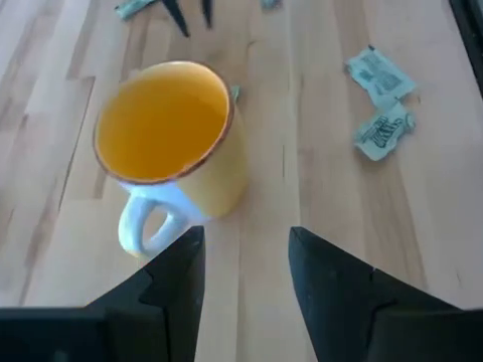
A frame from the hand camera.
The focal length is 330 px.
**How far forward is the pale green sachet seen at x=377, y=136, measured from the fingertips along where the gripper points?**
15.4 cm

**How far ahead of the fingertips is the cup seen at x=169, y=139, measured along the gripper's pointing direction?**
13.2 cm

**Please say if the cup seen at x=169, y=139 is on the left or right of the tool.**
Left

**How far should the fingers shift up or down, in the wrist frame, to be in line with the cup seen at x=169, y=139?**
Up by 0.6 cm

**On which side, left or right, of the fingers is the pale green sachet seen at x=377, y=136?**
Right

